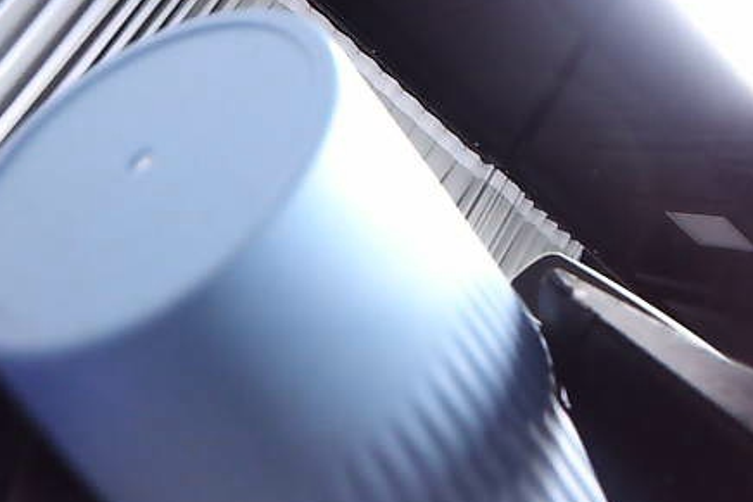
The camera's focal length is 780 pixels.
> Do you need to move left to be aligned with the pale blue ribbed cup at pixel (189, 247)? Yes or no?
yes
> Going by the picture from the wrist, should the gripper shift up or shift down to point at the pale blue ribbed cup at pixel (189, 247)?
up
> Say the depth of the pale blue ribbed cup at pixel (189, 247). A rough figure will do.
88 millimetres
